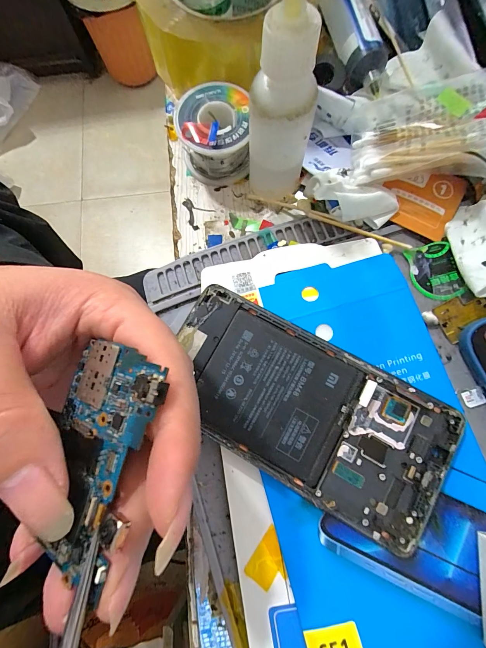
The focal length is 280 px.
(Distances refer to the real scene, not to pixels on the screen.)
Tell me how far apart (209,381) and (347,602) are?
0.416 feet

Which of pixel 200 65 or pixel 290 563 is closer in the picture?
pixel 290 563

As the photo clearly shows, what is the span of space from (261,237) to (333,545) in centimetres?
17.9

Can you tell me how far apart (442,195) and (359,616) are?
0.245 m

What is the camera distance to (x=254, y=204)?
20.0 cm

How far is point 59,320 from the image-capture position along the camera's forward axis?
0.334ft

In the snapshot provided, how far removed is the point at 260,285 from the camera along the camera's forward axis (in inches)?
6.87

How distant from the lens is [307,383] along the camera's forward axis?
152 mm

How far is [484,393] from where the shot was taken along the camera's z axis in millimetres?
163

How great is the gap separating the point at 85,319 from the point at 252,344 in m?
0.085

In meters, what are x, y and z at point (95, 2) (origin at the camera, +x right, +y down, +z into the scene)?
(-0.455, -0.996, 0.867)

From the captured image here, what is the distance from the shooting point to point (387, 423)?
149 mm

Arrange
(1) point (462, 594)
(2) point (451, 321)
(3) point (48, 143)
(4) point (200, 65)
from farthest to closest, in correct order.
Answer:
(3) point (48, 143) → (4) point (200, 65) → (2) point (451, 321) → (1) point (462, 594)

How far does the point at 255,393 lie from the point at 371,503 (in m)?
0.080

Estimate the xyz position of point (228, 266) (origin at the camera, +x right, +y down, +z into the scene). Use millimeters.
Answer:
(-9, -37, 181)

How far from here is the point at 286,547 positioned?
14.5cm

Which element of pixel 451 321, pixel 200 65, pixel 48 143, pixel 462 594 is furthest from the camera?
pixel 48 143

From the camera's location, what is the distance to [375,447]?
14.6 centimetres

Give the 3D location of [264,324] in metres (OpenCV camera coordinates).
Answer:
(0.013, 0.001, 0.161)

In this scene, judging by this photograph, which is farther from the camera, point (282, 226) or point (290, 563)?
point (282, 226)

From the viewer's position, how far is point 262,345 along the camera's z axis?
0.516ft

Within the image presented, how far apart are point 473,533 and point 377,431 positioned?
0.212ft

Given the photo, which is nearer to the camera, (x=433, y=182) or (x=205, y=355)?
(x=205, y=355)
